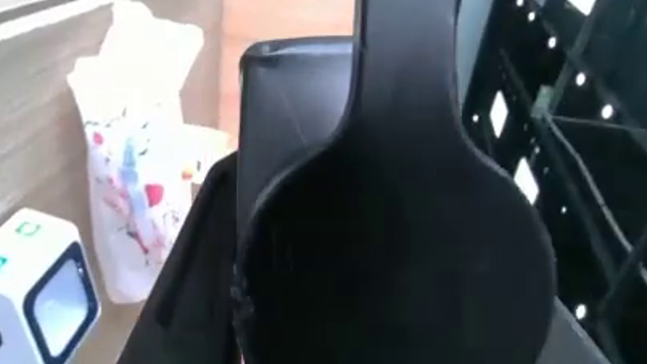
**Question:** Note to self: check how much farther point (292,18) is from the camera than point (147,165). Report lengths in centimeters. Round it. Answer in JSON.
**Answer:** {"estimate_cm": 43}

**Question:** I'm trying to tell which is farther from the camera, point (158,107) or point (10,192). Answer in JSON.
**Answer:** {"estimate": "point (158,107)"}

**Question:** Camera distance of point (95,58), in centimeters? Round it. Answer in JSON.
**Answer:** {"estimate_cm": 47}

